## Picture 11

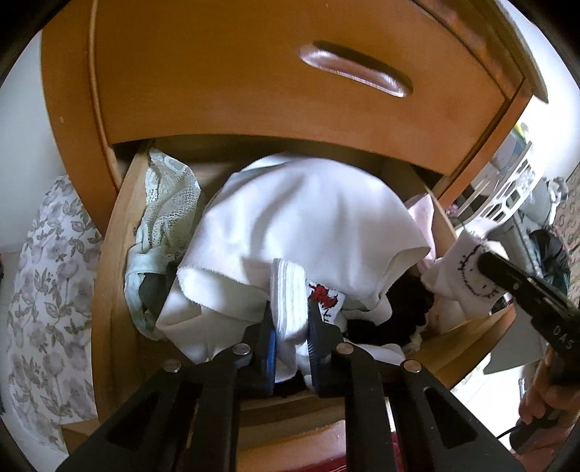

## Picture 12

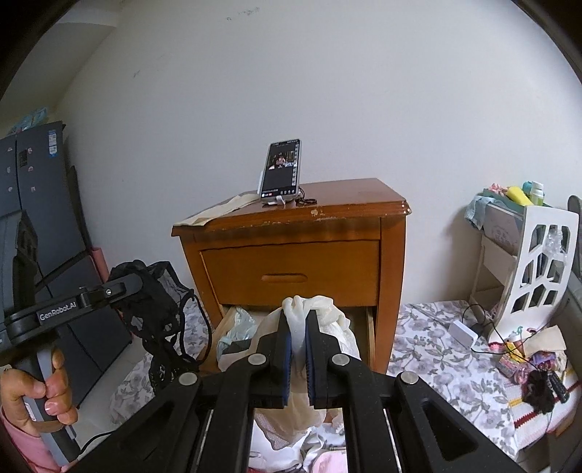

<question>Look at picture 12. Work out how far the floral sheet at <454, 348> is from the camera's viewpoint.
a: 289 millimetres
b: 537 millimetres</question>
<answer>b</answer>
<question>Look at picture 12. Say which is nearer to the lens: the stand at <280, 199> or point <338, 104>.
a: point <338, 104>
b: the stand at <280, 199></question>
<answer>b</answer>
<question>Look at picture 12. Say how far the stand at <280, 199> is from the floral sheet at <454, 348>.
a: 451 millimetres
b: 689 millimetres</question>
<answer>b</answer>
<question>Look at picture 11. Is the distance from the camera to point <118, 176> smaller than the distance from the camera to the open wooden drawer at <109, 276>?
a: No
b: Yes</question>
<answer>a</answer>
